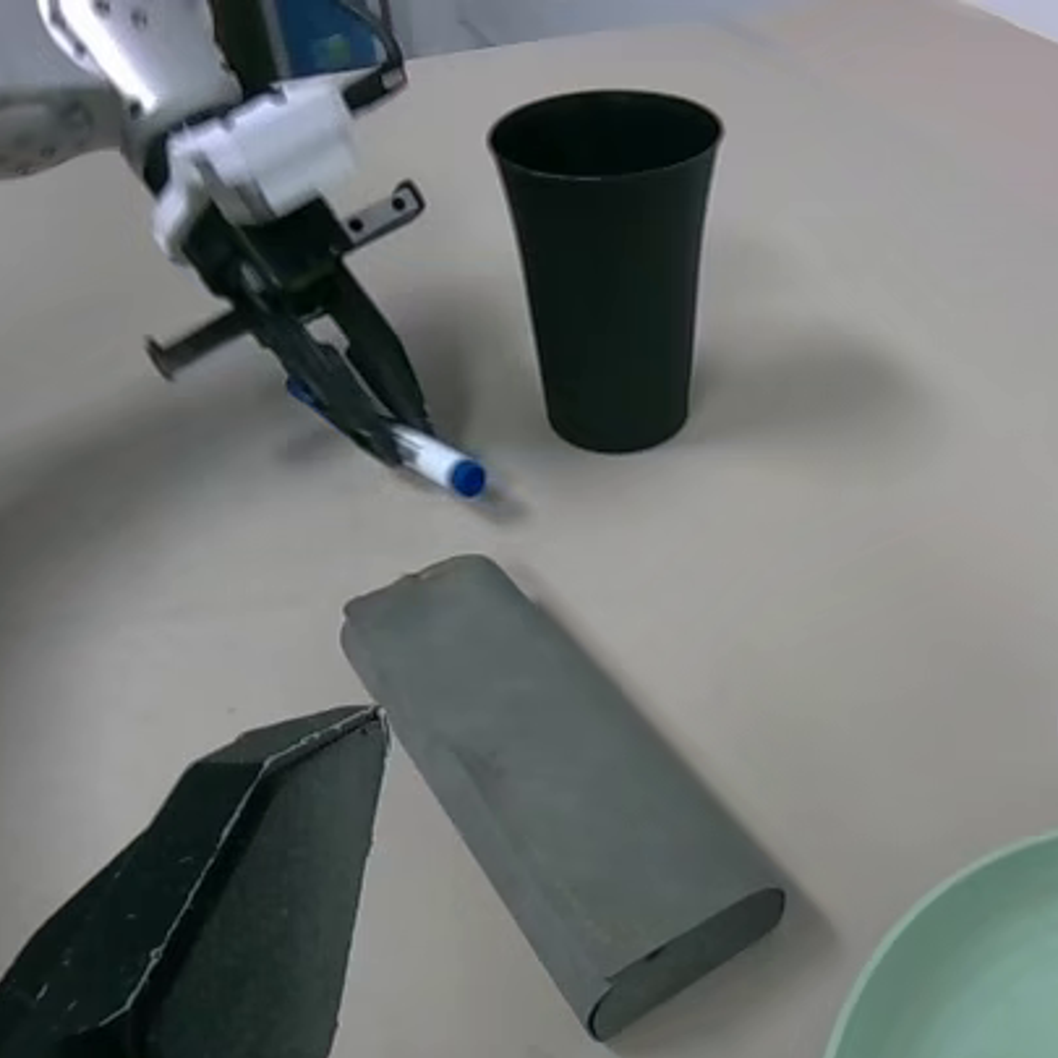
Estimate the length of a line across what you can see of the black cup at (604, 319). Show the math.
Real size ≈ 12.9 cm
Edge pixels: (604, 92), (604, 450)
Apparent size = 450 − 92 = 358 px
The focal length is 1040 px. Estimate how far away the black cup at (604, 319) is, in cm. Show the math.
Distance = focal length × real size / apparent size = 1040 × 12.9 / 358 = 37.5 cm
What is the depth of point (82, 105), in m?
0.341
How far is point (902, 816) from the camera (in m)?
0.280
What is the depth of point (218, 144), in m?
0.321
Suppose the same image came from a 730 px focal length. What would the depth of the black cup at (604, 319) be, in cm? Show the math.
Distance = focal length × real size / apparent size = 730 × 12.9 / 358 = 26.3 cm
